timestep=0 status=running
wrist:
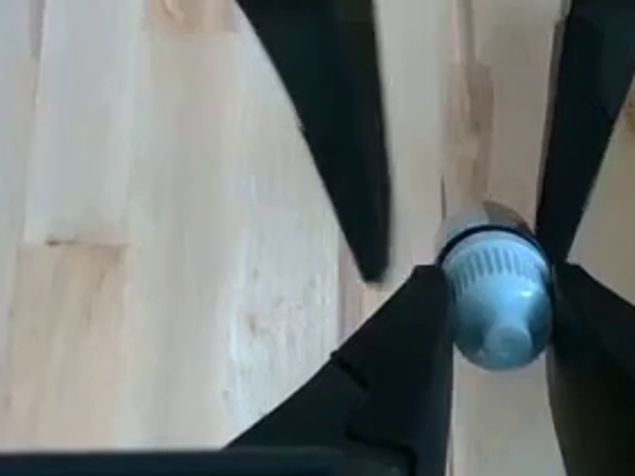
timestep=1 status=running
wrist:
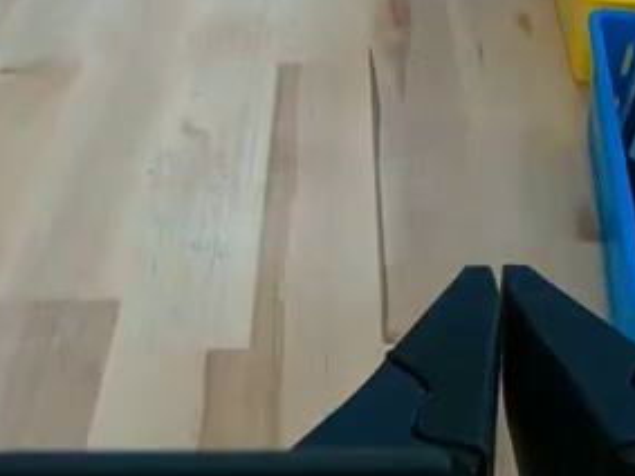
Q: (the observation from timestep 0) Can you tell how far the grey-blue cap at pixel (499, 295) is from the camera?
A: ~9.3 cm
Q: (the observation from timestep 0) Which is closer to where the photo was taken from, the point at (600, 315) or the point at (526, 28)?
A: The point at (600, 315)
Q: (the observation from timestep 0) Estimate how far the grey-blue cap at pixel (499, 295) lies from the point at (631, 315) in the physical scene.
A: ~1.7 cm
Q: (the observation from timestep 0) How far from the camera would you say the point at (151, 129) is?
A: ~32.6 cm
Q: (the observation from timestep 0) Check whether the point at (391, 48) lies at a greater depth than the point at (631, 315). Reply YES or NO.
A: YES
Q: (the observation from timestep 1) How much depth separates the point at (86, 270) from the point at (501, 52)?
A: ~8.4 cm
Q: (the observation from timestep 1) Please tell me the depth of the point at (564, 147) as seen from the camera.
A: ~30.9 cm
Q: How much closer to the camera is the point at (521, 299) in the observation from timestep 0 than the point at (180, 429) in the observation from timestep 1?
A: 13.9 cm
